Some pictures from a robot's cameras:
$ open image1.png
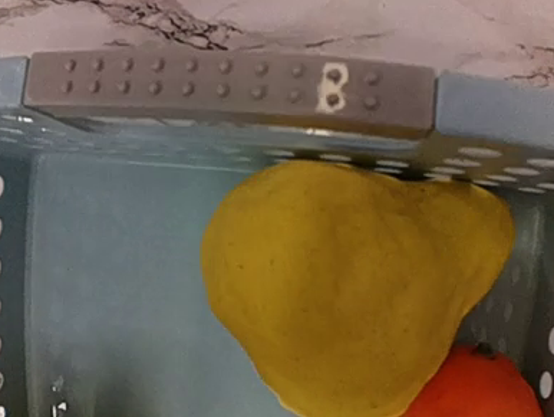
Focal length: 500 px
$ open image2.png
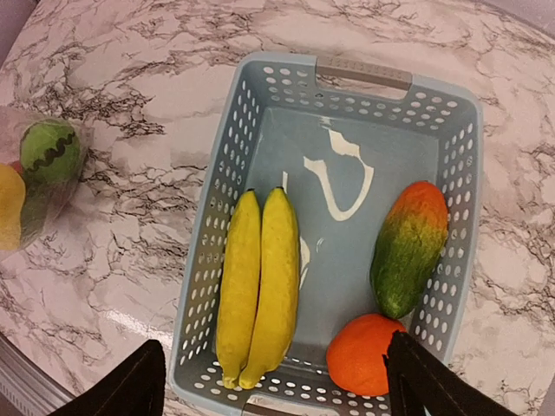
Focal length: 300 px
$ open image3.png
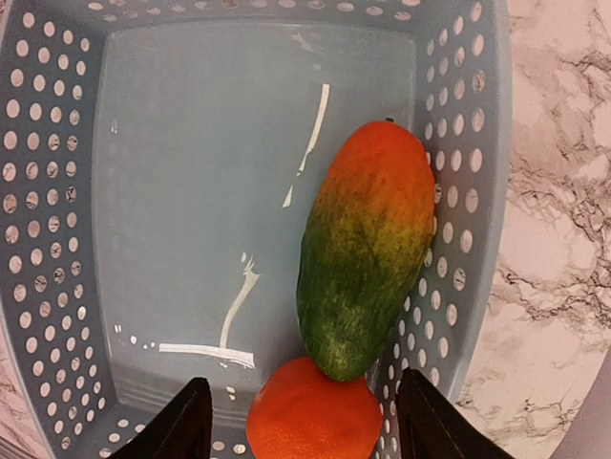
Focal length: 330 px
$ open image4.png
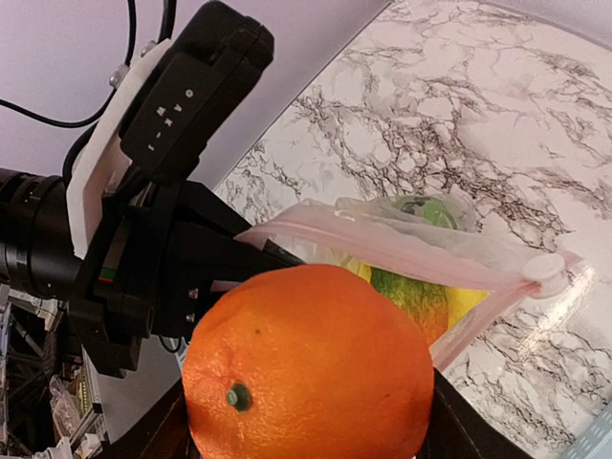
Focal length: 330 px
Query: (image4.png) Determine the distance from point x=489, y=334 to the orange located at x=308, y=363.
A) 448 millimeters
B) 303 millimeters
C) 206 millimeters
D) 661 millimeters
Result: B
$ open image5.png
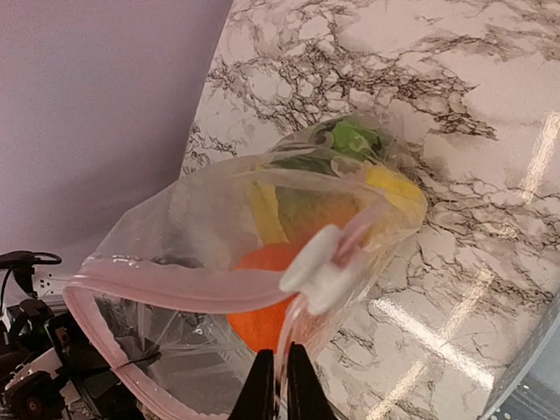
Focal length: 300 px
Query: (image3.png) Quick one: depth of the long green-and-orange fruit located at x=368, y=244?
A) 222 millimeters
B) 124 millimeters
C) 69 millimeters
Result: B
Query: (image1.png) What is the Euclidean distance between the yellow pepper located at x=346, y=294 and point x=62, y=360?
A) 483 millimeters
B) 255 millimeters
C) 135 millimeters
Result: C
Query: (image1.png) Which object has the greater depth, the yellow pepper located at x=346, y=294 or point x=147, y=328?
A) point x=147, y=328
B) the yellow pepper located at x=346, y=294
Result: A
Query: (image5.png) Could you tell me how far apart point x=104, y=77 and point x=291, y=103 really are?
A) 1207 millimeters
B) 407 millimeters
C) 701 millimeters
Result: B
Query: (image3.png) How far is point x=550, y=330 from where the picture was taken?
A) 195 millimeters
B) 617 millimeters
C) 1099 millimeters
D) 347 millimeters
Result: A
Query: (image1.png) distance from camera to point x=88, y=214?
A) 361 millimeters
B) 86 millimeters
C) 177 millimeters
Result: C
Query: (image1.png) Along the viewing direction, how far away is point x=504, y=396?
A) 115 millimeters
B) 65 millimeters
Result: A
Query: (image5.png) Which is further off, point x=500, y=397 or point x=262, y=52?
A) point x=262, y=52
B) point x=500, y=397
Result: A
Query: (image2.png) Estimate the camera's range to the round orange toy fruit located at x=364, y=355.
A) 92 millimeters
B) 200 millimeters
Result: B
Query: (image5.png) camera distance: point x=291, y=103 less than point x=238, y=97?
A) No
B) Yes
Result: B
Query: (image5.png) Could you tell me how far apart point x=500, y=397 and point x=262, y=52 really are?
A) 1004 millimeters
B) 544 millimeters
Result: B
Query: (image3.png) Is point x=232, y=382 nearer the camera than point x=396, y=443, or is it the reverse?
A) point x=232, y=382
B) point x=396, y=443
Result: B
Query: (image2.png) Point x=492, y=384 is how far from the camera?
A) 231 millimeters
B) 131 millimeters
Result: A
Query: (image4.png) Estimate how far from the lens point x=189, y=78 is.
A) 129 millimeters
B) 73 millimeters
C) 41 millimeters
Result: B
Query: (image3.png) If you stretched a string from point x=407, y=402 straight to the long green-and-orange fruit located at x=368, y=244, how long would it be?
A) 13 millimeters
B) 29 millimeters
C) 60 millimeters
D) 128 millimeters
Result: C
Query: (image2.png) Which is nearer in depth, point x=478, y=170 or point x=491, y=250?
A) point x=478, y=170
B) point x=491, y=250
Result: A
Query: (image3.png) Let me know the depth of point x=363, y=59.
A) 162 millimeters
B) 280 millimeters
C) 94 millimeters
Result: A
